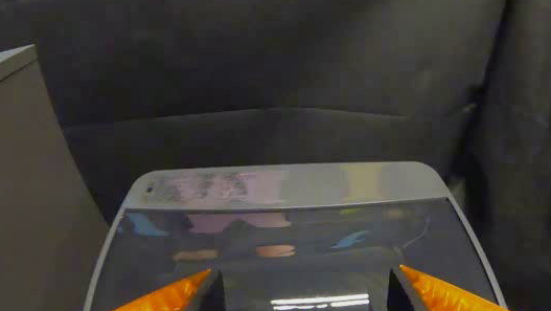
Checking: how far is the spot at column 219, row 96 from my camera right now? 715 mm
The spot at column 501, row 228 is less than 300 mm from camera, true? No
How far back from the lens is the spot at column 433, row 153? 846 mm
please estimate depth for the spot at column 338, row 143 806 mm
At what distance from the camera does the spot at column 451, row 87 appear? 731 mm
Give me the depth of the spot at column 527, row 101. 620 mm
